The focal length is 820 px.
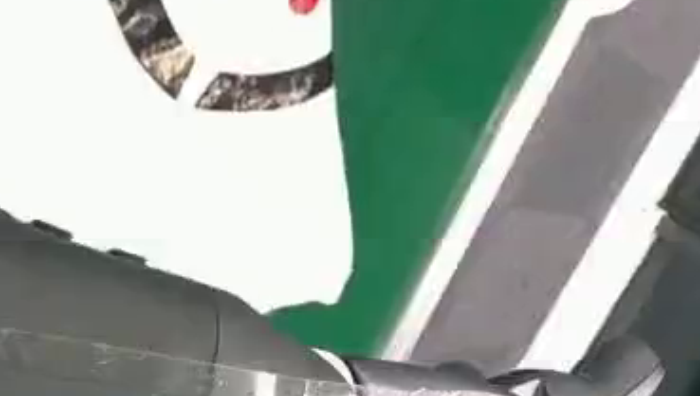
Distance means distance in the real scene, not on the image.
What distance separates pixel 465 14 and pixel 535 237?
182.4cm

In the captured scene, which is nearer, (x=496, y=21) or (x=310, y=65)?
(x=310, y=65)

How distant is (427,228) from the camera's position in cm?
69.3

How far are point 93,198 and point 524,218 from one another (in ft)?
6.345

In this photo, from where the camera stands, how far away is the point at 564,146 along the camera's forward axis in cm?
215.9

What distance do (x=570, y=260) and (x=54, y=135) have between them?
7.687 ft

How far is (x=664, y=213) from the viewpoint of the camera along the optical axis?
2.672 meters

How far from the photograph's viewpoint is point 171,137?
1.317ft

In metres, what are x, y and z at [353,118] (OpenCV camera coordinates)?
(0.004, -0.055, 0.565)

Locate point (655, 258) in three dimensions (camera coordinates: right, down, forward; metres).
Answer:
(1.074, 0.214, 2.777)

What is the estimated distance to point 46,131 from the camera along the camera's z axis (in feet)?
1.185

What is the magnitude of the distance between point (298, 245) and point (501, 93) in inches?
9.64

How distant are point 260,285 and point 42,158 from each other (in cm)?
17.3

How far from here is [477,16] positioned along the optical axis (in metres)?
0.591

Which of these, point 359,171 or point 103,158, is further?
point 359,171

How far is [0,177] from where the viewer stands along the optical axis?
1.182ft

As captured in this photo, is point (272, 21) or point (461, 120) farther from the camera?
point (461, 120)

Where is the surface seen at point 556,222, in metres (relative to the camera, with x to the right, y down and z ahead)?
(0.611, 0.073, 2.362)

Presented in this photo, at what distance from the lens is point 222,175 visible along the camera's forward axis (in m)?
0.435

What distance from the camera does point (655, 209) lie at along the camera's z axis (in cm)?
264.8

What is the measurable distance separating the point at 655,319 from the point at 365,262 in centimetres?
239.6
